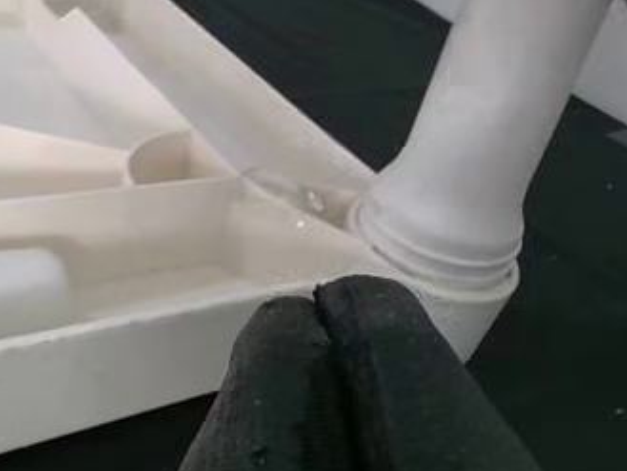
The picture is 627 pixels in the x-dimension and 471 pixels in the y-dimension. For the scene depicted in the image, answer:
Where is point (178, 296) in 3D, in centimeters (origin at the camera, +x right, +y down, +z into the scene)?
(-4.4, 2.0, 25.2)

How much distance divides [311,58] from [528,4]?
0.307 metres

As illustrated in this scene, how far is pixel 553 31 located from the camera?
0.200 metres

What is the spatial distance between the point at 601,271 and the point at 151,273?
0.214 metres

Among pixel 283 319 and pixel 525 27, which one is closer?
pixel 283 319

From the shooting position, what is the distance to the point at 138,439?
0.694 feet

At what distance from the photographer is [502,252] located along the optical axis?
22.8 centimetres

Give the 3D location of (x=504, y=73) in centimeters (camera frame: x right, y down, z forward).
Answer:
(5.0, -4.2, 20.7)

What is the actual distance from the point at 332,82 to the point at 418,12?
0.208 m

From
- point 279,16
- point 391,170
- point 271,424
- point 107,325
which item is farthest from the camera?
point 279,16

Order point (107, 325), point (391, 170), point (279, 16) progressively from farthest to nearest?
1. point (279, 16)
2. point (391, 170)
3. point (107, 325)

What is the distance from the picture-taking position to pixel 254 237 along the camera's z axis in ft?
0.832

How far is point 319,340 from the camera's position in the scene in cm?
8.2

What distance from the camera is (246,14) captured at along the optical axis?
0.534m

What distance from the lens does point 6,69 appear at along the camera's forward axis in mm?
351

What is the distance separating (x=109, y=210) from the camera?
0.230 metres

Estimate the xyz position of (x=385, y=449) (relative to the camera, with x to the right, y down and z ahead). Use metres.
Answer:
(0.006, 0.018, 0.065)

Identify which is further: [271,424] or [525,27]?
[525,27]

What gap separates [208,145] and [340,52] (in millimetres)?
276

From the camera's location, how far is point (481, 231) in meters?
0.221

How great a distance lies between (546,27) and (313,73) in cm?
28.2

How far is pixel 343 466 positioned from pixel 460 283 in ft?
0.549

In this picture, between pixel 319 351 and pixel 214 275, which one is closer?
pixel 319 351
